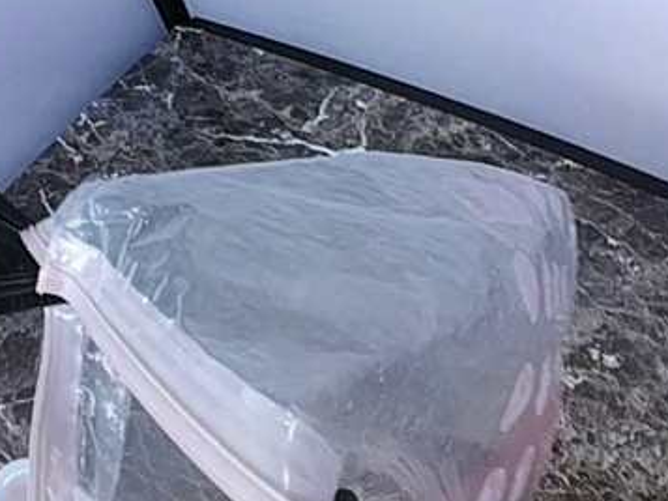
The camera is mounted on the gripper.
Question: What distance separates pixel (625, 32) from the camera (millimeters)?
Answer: 466

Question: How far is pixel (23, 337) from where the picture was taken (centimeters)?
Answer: 57.2

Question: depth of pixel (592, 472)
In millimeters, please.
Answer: 421

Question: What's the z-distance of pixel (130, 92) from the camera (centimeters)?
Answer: 74.5

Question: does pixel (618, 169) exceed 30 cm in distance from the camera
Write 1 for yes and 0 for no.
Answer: 1

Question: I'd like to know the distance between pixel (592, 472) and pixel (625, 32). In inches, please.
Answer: 13.5

